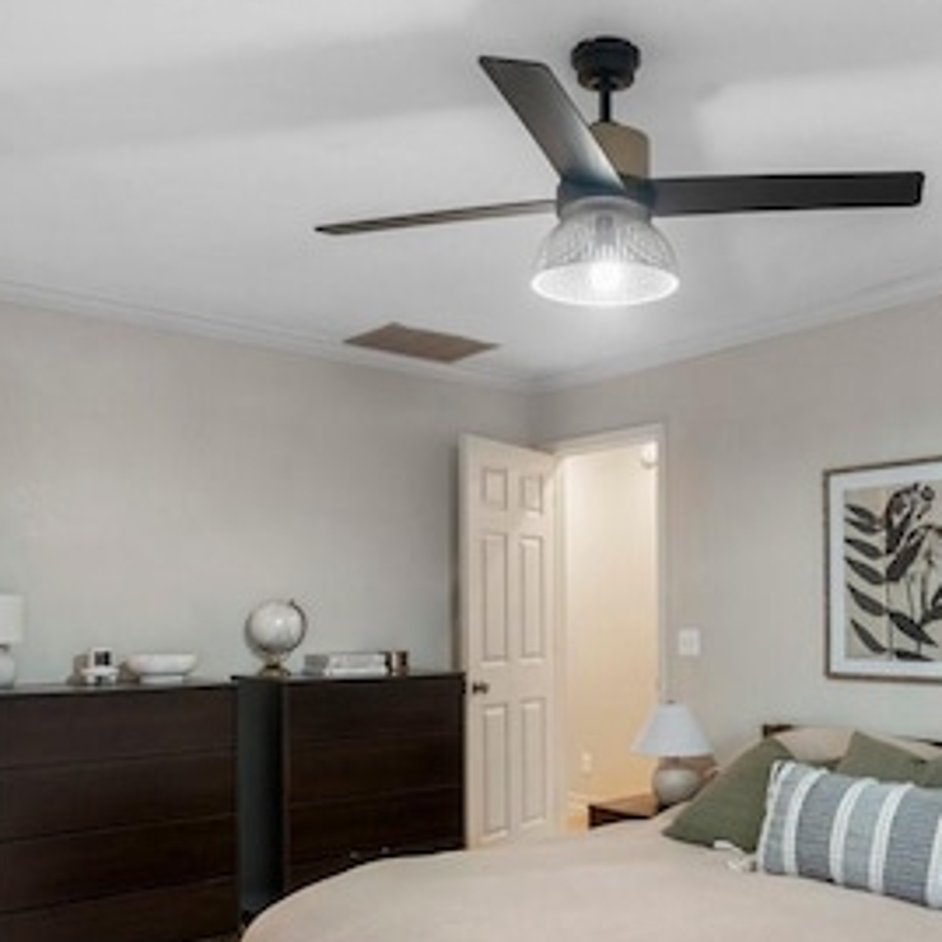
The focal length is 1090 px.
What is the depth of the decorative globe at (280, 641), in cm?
459.8
